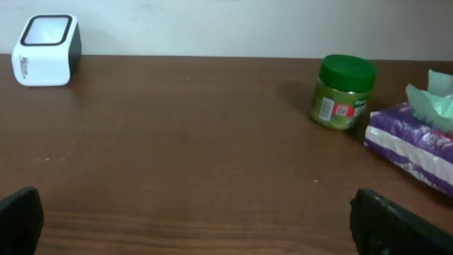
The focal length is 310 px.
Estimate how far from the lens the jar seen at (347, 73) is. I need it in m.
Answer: About 0.37 meters
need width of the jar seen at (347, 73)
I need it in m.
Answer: About 0.06 meters
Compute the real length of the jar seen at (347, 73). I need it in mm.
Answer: About 99 millimeters
